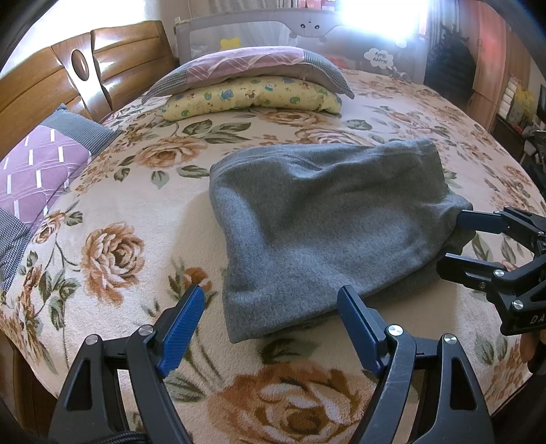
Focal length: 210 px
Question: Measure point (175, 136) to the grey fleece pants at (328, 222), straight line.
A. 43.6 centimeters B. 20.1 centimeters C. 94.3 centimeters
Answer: A

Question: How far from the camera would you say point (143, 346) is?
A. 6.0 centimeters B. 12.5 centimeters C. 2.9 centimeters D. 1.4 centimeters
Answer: A

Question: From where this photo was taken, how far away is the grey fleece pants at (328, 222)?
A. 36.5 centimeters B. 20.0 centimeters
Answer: B

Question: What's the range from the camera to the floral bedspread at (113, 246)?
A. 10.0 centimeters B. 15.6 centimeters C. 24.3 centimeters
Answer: C

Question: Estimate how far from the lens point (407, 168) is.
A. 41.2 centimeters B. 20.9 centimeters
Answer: B

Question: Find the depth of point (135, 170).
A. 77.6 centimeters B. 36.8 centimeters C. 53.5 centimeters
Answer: B

